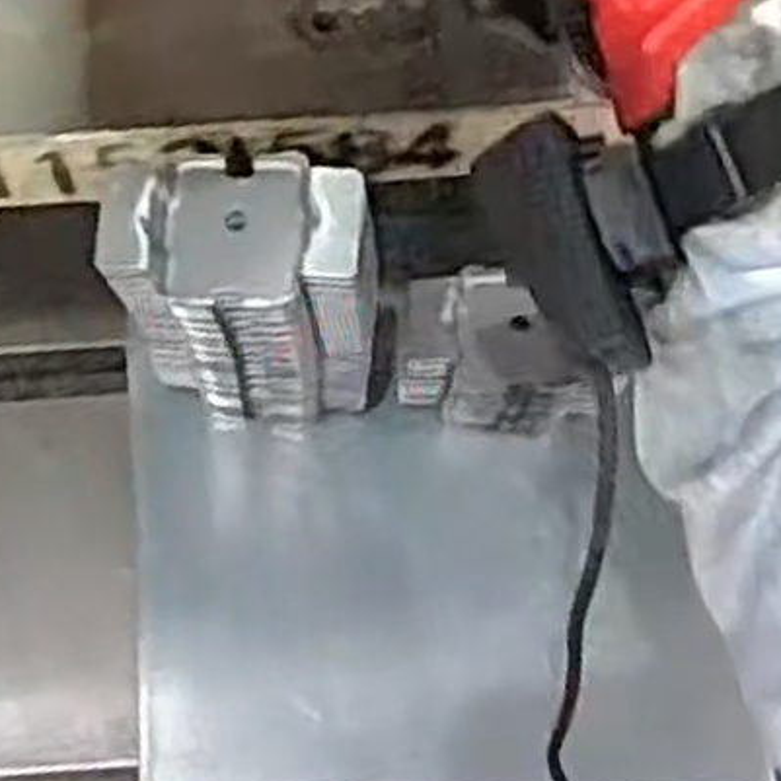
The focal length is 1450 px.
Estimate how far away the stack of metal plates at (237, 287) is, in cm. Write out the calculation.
Edge pixels: (97, 269), (380, 271)
Actual size: about 11.1 cm
Size in pixels = sqrt((380 - 97)^2 + (271 - 269)^2) = 283 px
Distance = focal length * actual size / size in pixels = 1450 * 11.1 / 283 = 56.9 cm
